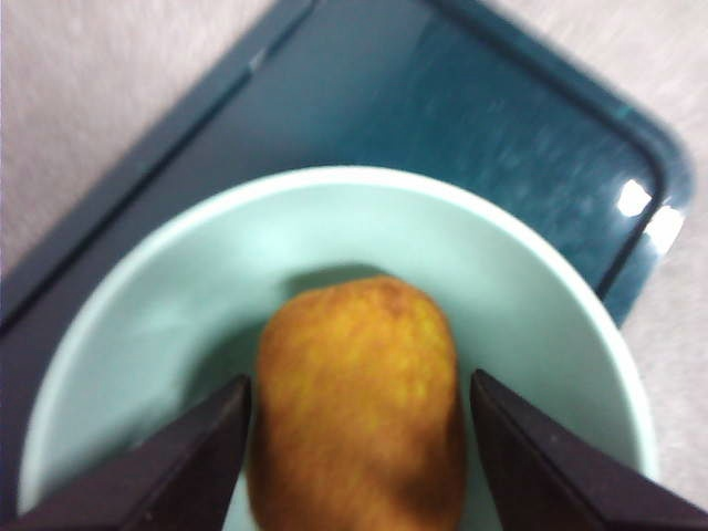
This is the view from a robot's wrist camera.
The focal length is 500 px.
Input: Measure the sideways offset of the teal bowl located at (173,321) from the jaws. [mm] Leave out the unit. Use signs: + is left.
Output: +48
